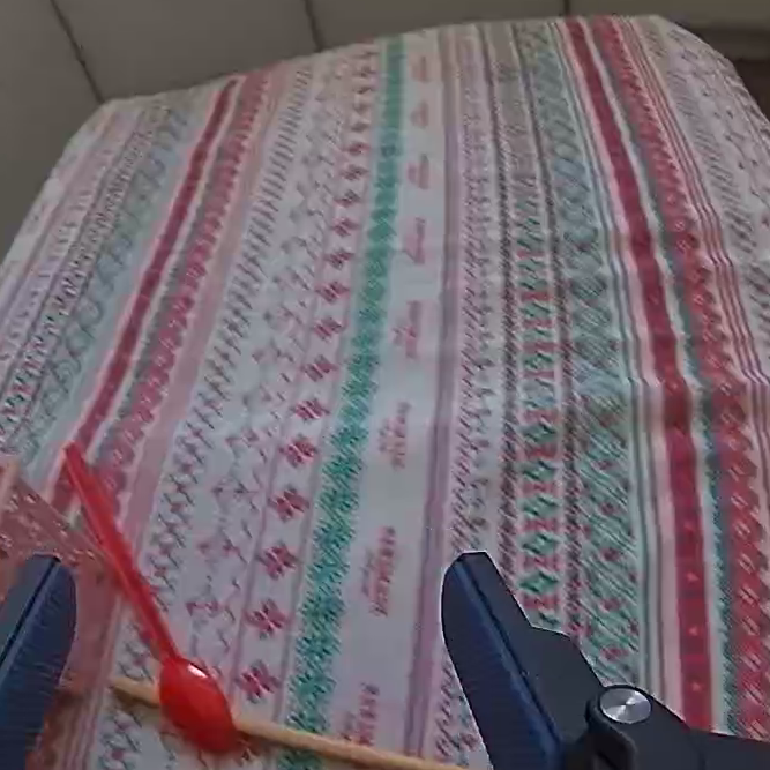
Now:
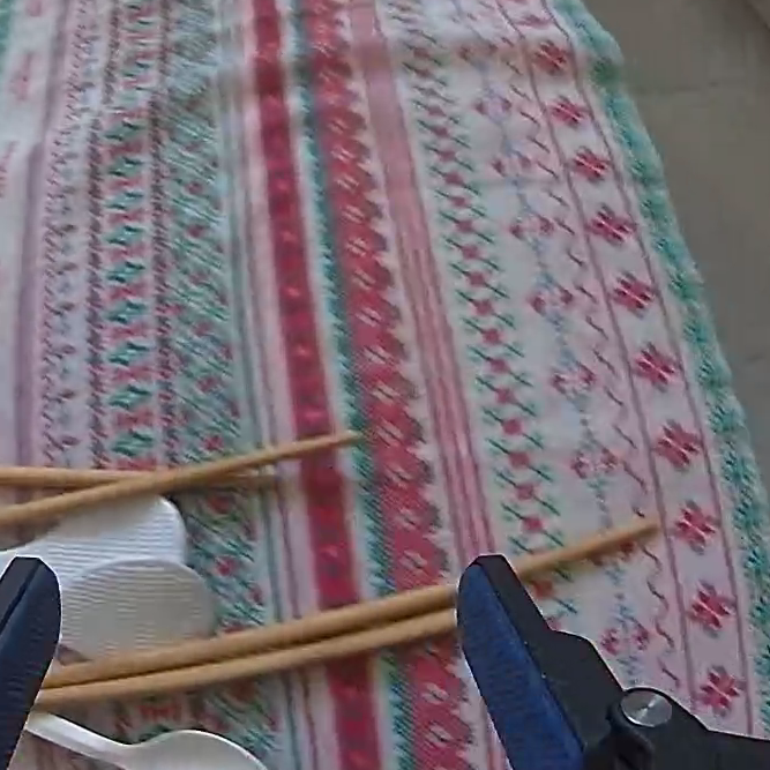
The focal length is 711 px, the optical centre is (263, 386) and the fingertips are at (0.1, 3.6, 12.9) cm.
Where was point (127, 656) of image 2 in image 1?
out of view
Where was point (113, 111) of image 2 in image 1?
[526, 406]
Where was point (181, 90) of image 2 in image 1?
[595, 401]
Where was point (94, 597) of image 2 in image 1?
out of view
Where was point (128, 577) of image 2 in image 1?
out of view
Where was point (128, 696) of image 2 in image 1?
out of view
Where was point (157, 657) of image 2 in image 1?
out of view
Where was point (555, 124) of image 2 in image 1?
out of view
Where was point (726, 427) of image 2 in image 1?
out of view
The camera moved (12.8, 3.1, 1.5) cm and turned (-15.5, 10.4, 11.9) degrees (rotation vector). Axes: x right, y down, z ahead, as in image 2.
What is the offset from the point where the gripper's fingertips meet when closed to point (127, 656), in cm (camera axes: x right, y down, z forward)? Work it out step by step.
Match in image 1: out of view, so can't triangulate
Depth: about 23.3 cm
Right of the camera: about -4.8 cm
Down from the camera: about 9.4 cm
Offset = (right, down, depth) - fingertips = (-4.8, 9.4, 23.3) - (0.1, 3.6, 12.9) = (-4.9, 5.8, 10.4) cm
Between the fingers? no
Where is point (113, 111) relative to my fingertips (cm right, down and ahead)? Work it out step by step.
Match in image 1: (526, 406)
Lens distortion: too large to triangulate
Depth: about 31.3 cm
Right of the camera: about -7.1 cm
Down from the camera: about -13.0 cm
Offset = (right, down, depth) - fingertips = (-7.1, -13.0, 31.3) - (0.1, 3.6, 12.9) = (-7.2, -16.6, 18.4) cm
Between the fingers? no
